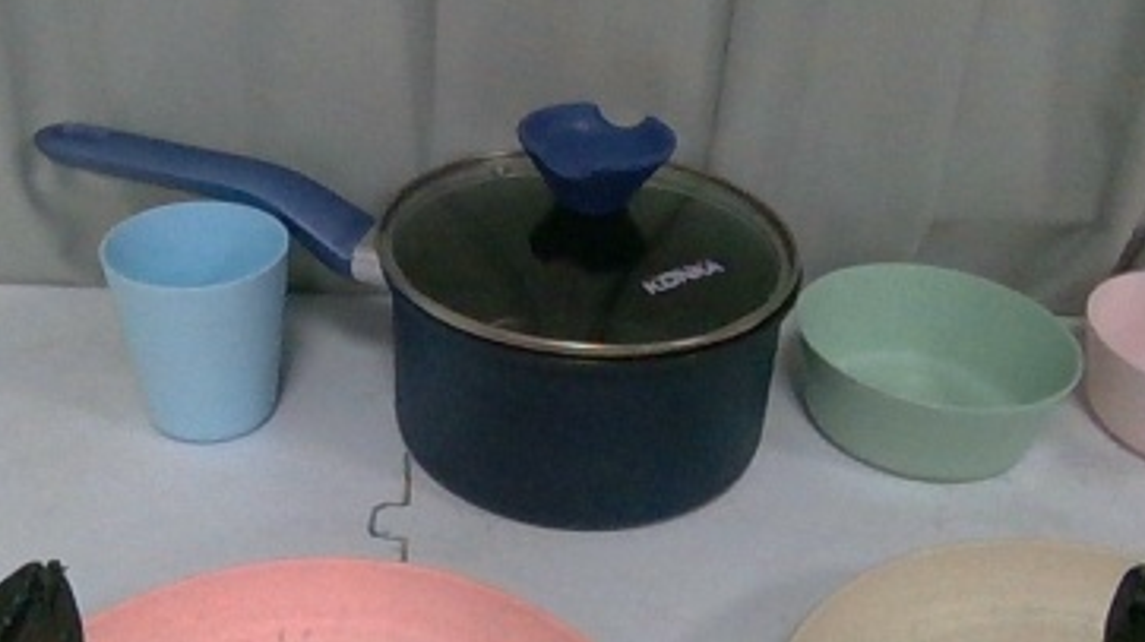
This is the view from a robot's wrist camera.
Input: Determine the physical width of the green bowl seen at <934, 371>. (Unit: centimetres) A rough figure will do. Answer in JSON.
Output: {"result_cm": 12}
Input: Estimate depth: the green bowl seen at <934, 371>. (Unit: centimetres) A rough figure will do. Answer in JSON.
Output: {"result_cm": 60}
